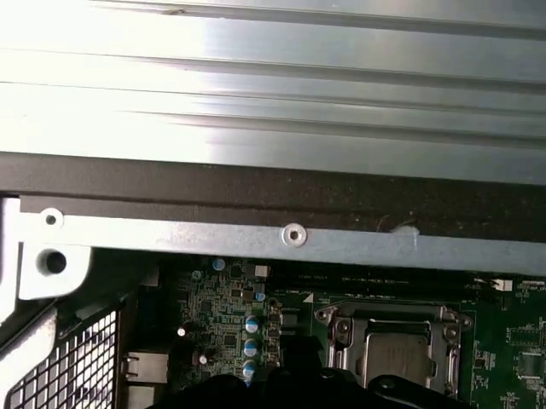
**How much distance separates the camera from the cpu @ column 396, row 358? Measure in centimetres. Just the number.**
21.0

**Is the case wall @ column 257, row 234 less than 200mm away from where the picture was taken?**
Yep

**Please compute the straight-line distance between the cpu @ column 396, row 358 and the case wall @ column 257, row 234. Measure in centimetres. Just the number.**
18.5

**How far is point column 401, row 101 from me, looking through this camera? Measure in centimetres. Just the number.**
24.4

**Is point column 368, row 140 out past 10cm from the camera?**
Yep

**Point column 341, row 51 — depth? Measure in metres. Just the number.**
0.242

